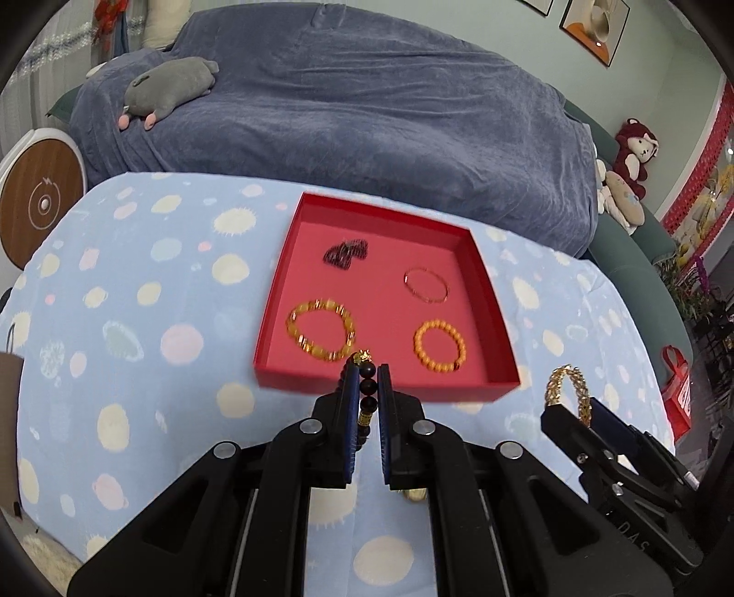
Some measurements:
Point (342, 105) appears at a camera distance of 0.895 m.
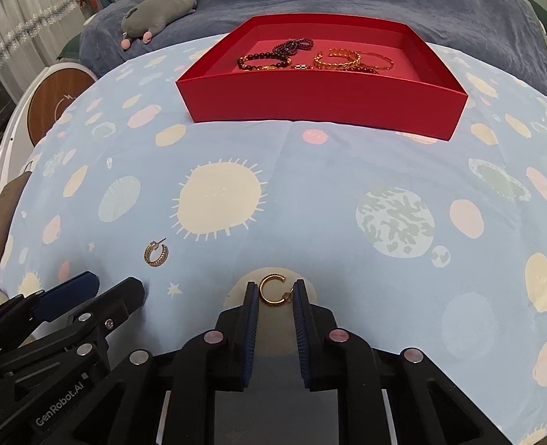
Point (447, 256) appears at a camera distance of 0.119 m.
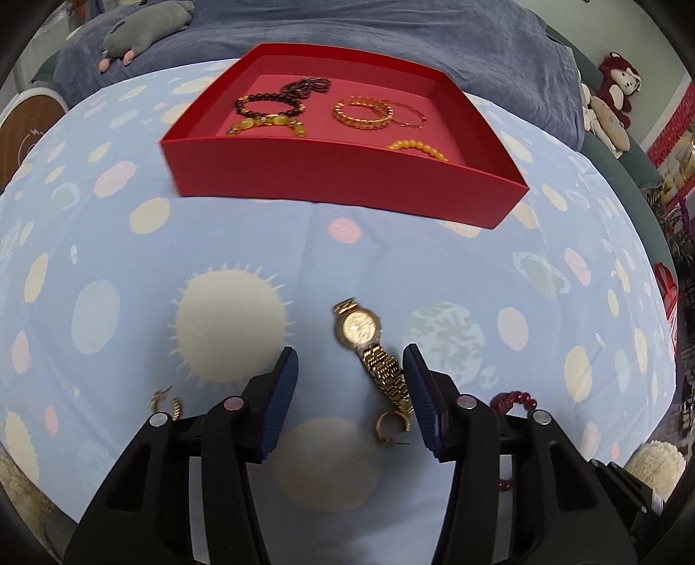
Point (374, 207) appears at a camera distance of 0.173 m.
